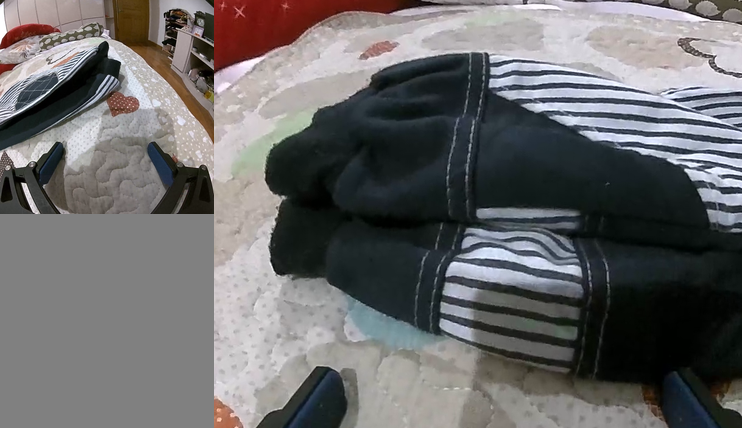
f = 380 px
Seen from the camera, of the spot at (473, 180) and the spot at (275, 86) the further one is the spot at (275, 86).
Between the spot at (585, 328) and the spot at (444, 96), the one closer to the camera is the spot at (585, 328).
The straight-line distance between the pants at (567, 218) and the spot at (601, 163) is 2 centimeters.
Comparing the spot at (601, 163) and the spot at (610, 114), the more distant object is the spot at (610, 114).
